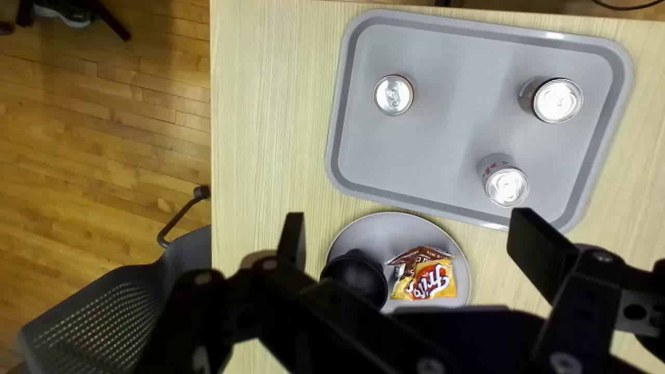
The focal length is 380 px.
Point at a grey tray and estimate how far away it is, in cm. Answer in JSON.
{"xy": [447, 135], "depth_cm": 61.2}
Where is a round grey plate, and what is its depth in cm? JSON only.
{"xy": [384, 228], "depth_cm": 68.2}
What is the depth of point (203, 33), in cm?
142.3
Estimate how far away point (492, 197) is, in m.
0.520
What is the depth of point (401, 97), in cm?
51.5
